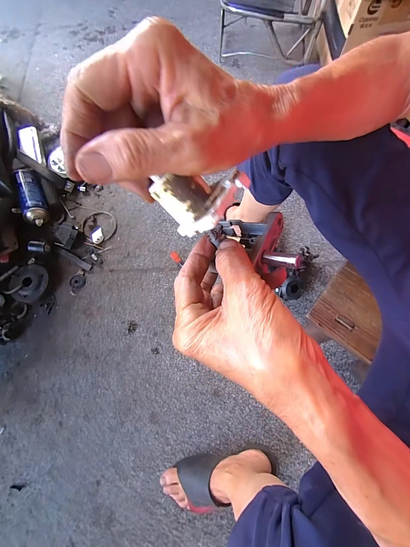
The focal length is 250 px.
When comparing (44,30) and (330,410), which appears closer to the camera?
(330,410)

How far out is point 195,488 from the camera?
483 millimetres

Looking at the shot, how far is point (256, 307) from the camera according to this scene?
135 mm

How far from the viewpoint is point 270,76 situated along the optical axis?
96.1 cm

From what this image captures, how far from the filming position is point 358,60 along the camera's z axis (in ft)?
0.64

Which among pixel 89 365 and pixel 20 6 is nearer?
pixel 89 365

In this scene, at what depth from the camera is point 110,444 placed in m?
0.56

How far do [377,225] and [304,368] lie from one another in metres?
0.28

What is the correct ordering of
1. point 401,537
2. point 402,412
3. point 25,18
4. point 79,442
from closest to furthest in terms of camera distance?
point 401,537 < point 402,412 < point 79,442 < point 25,18

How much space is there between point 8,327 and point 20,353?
7.4 centimetres

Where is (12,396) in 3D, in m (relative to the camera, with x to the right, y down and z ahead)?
(-0.475, 0.305, 0.615)

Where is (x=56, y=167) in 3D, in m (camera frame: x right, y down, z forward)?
(-0.469, -0.335, 0.790)

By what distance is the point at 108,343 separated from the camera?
2.072ft

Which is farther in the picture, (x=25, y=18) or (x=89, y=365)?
(x=25, y=18)

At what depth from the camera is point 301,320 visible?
61.6 cm

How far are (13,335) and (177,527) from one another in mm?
590

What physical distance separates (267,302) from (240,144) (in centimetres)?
9.1

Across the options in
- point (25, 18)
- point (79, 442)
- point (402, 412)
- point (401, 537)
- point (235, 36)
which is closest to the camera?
point (401, 537)

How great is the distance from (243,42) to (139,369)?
1.30m

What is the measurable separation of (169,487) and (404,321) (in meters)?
0.54

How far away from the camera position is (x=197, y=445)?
0.55 metres

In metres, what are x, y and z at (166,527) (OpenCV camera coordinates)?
(-0.080, 0.527, 0.511)

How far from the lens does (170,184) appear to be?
5.64 inches
